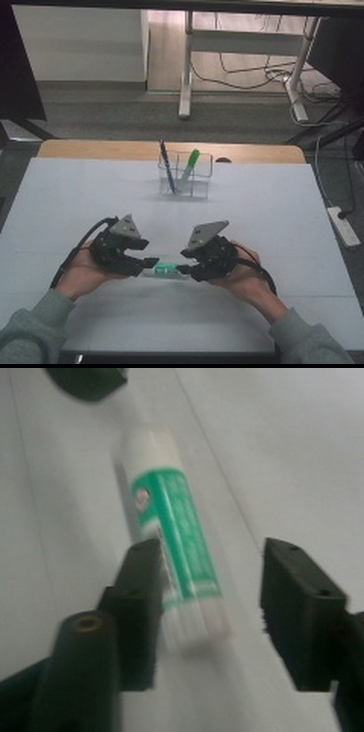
3D distance between the surface at (x=166, y=550) and the surface at (x=201, y=599) - 2.3 centimetres
camera-to-surface at (x=21, y=620) distance - 14.0 centimetres
distance from camera to the surface at (x=189, y=509) - 13.9 centimetres
sensor-to-surface at (x=201, y=599) distance - 12.4 centimetres
3D dist the surface at (x=158, y=666) to the glue stick at (x=166, y=528) - 5.4 centimetres
the surface at (x=21, y=620) → the surface at (x=24, y=639) length - 0.8 centimetres
